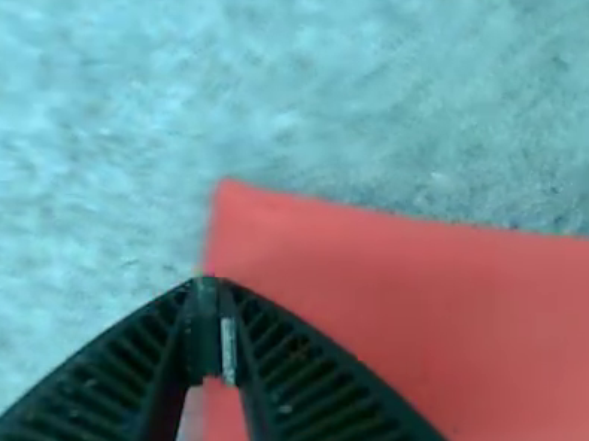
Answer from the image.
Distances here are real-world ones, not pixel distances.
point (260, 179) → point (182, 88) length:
2.3cm.
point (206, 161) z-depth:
12.9cm.
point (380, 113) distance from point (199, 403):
6.7cm.
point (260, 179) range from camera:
13.2cm.
